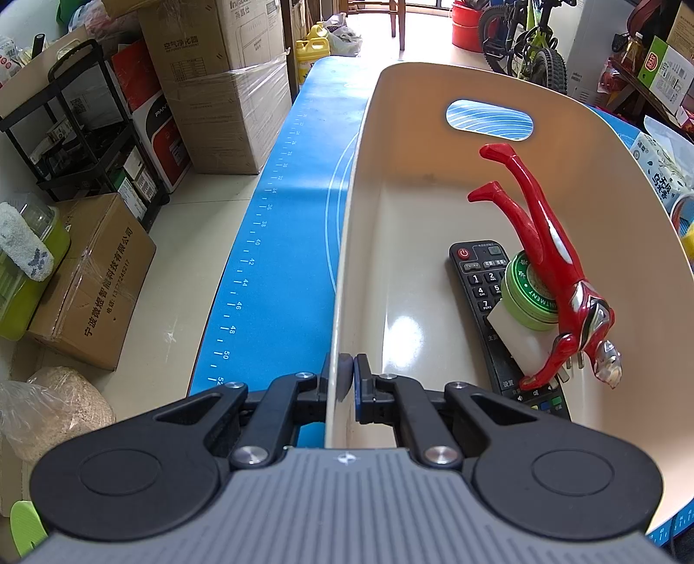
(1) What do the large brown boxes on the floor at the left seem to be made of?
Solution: Cardboard.
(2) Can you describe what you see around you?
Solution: My gripper is at the edge of a beige bin with a handle slot, which sits on a blue mat with white markings. Inside the bin are a red and silver toy figure, a black remote and a round green and white container. Around the table there are cardboard boxes, a black rack and a bicycle in the background.
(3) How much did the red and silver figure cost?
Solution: I can't tell what the figure cost just from looking at it.
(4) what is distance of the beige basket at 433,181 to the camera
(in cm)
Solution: approx. 28.4 cm
